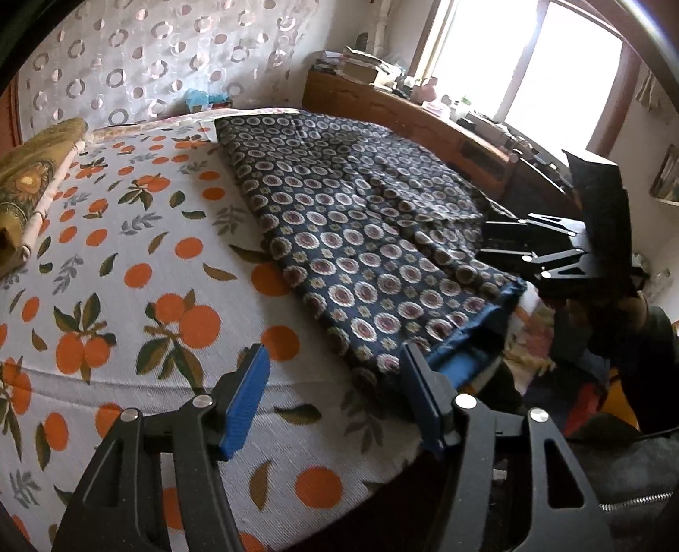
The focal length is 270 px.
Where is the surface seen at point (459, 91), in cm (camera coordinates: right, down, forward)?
(87.4, -134.2, 145.3)

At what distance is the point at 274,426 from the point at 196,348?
2.14 inches

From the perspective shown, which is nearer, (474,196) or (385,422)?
(385,422)

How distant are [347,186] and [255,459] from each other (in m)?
0.22

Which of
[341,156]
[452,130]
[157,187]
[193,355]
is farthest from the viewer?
[452,130]

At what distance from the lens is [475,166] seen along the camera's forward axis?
1199 millimetres

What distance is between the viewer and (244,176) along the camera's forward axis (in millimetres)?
198

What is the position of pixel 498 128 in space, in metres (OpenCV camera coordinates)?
(0.989, -0.923, 1.254)

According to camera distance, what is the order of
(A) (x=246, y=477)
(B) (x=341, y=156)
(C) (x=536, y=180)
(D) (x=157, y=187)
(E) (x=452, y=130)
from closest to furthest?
1. (A) (x=246, y=477)
2. (D) (x=157, y=187)
3. (B) (x=341, y=156)
4. (C) (x=536, y=180)
5. (E) (x=452, y=130)

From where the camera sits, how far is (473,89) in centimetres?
137.4

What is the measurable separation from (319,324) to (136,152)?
1.001ft

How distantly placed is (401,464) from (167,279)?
16.3 centimetres

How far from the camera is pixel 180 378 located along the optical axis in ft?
0.34

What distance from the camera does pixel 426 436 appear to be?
72 millimetres

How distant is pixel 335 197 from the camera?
219 mm

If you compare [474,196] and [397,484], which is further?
[474,196]

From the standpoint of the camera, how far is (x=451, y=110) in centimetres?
136.9

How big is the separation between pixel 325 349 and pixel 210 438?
83mm

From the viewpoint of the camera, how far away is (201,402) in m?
0.07

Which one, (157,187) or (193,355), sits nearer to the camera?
(193,355)

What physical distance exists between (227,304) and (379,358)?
0.283 ft

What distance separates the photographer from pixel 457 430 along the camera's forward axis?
0.07 metres

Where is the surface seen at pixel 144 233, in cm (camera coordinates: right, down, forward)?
(-14.0, -3.2, 15.4)
